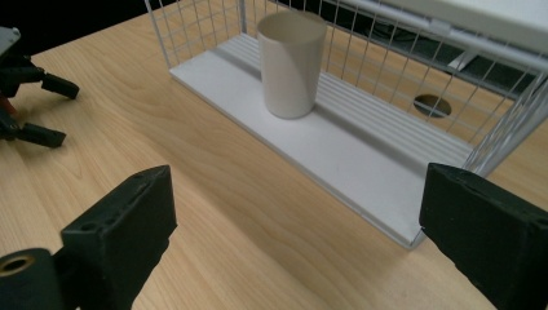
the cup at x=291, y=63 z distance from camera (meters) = 0.283
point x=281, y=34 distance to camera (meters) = 0.316
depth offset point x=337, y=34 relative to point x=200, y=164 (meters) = 0.179
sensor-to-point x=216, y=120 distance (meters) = 0.370
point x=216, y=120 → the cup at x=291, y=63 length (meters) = 0.135
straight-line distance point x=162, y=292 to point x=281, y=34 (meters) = 0.285
